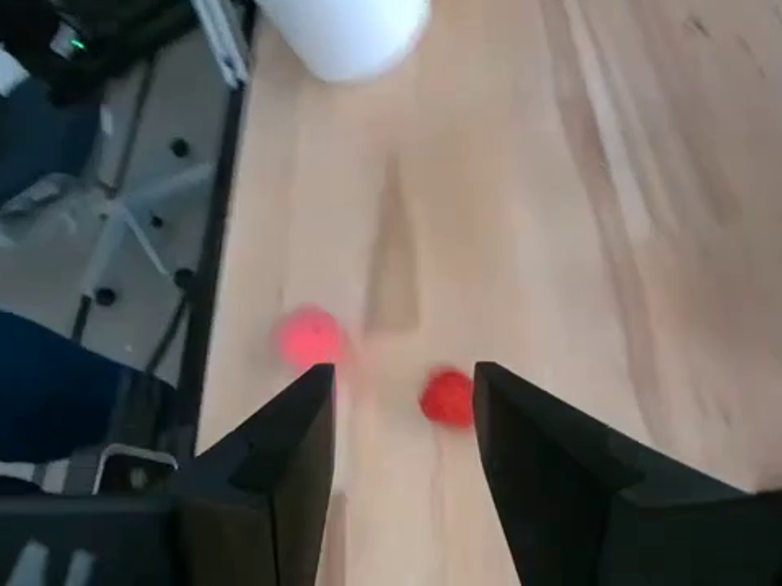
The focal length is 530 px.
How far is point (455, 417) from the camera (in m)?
0.210
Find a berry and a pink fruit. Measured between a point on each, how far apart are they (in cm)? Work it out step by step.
Berry: pixel (447, 396), depth ≈ 20.8 cm
Pink fruit: pixel (311, 339), depth ≈ 25.3 cm
Offset in the image plane ≈ 6.0 cm
Depth offset = 25.3 - 20.8 = 4.5 cm
Total distance = √(offset in the image plane² + depth offset²) = √(6.0² + 4.5²) = 7.5 cm
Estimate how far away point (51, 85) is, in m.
0.572
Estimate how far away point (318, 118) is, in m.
0.353
